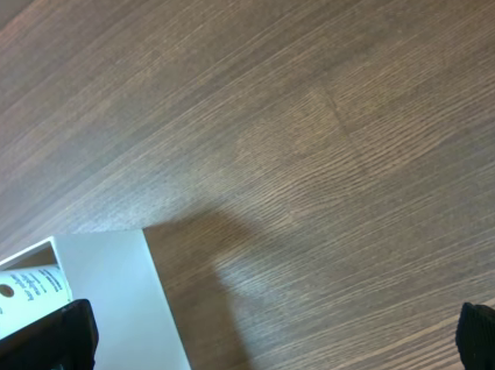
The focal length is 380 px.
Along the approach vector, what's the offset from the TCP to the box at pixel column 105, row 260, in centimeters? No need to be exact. 19 cm
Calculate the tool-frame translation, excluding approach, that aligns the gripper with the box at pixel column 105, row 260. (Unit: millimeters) left: 154 mm; down: 120 mm
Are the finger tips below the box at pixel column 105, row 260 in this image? yes
